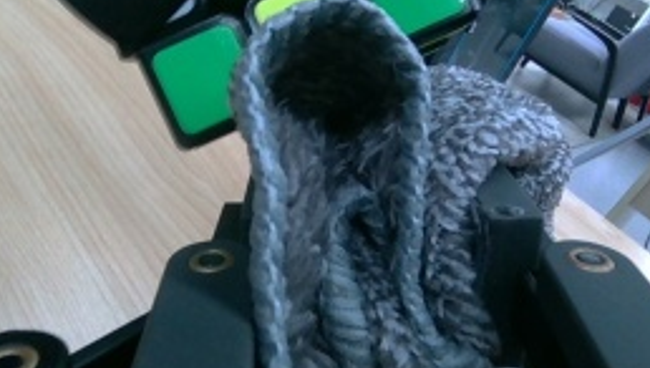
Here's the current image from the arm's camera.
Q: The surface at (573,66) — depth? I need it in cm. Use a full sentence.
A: The z-distance from the camera to the surface at (573,66) is 298.5 cm.
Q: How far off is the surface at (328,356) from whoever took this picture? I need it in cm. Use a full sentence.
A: The camera sees the surface at (328,356) at a depth of 7.5 cm.
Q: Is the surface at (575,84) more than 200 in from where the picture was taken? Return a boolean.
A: false
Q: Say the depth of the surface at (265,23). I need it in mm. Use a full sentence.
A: In camera coordinates, the surface at (265,23) has a depth of 85 mm.
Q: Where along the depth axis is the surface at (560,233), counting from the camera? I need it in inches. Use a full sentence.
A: In this image, the depth of the surface at (560,233) is roughly 16.6 in.
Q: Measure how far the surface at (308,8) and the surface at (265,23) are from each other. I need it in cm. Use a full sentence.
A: From the surface at (308,8) to the surface at (265,23) it is 0.7 cm.
